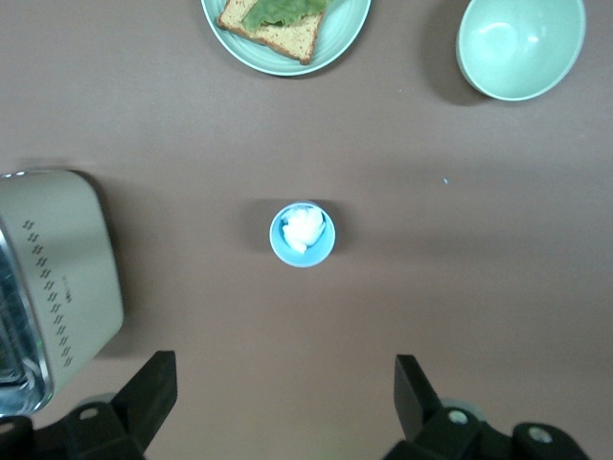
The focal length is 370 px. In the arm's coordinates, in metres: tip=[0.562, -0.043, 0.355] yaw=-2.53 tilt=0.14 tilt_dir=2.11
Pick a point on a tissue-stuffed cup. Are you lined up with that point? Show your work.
Tissue-stuffed cup: pixel (303, 234)
Going straight down, the gripper lands at: (304, 225)
Gap right in the picture ≈ -0.001 m
Gap up in the picture ≈ -0.012 m
Picture right, in the arm's axes = (cos(yaw), sin(yaw)) = (cos(-2.53), sin(-2.53)) = (-0.819, -0.574)
Picture up, in the arm's axes = (-sin(yaw), cos(yaw)) = (0.574, -0.819)
Move = gap right × picture right + gap up × picture up = -0.001 × (-0.819, -0.574) + (-0.012) × (0.574, -0.819) = (-0.006, 0.010) m
Target = tip + move = (0.562, -0.043) + (-0.006, 0.010) = (0.556, -0.033) m
Length of the move = √((-0.006)² + 0.010²) = 0.012 m
Lined up (within 0.02 m)? 0.012 < 0.02, so yes
